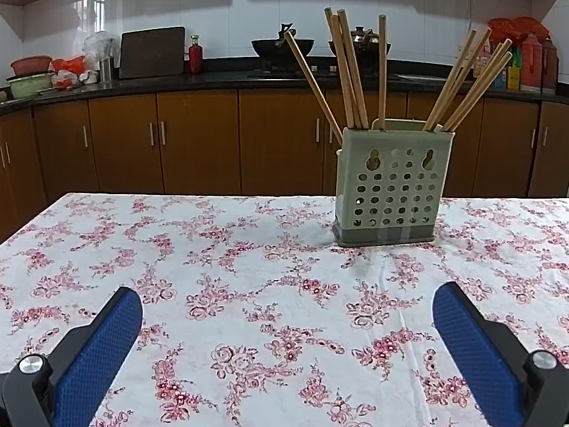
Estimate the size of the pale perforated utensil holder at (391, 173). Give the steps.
Actual size ≈ 15.1 cm
Edges: (389, 244), (397, 119)
Size in the image = √((397 − 389)² + (244 − 119)²) = 125 px
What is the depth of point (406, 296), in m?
0.309
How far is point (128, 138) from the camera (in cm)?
149.9
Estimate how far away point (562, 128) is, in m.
1.477
